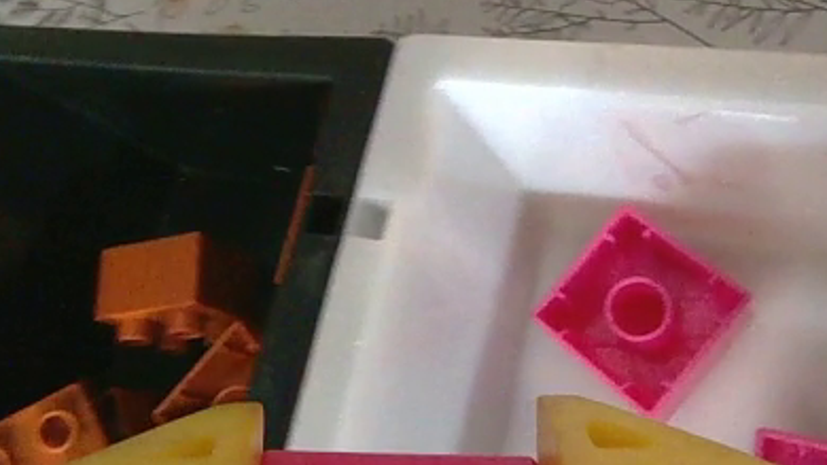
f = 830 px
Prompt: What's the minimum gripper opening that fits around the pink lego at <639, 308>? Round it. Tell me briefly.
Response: Somewhere near 0.03 m.

